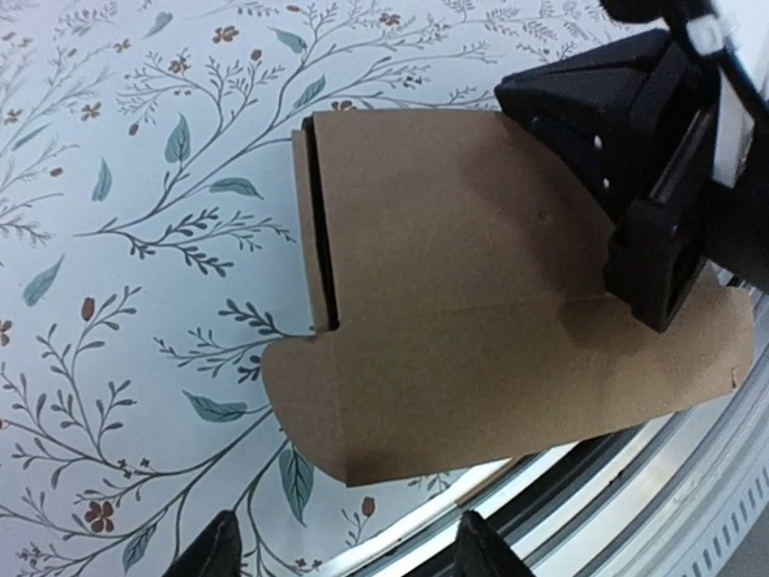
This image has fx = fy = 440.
Q1. Shift the hand to face the cardboard at pixel <472, 344>: how much over and up or down? In inches, please.
A1. Slide 1.5 inches to the right and 0.7 inches up.

Q2. Determine the axial distance between the fingertips and the cardboard at pixel <472, 344>. In inches, please.
A2. 2.2 inches more.

